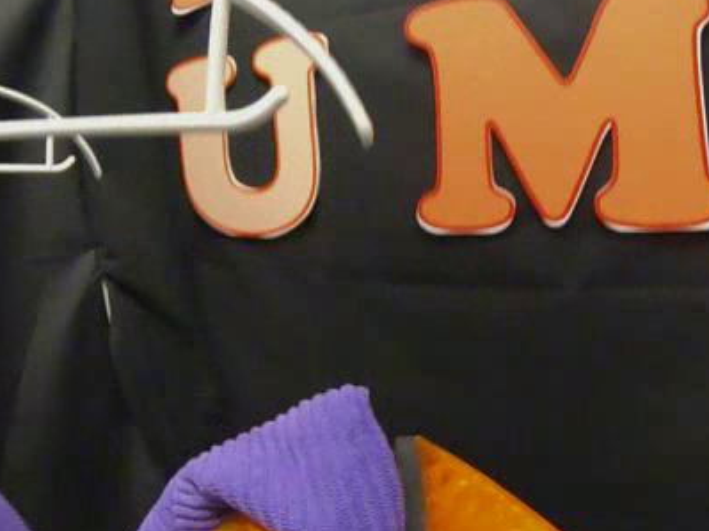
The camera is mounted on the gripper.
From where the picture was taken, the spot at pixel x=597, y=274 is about 64.7 cm away.
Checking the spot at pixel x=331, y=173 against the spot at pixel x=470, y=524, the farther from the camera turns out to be the spot at pixel x=331, y=173.
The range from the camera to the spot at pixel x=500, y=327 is 72.0 cm.
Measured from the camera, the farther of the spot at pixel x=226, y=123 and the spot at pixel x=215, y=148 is the spot at pixel x=215, y=148.
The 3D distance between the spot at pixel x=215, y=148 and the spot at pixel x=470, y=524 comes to 88.7 cm.
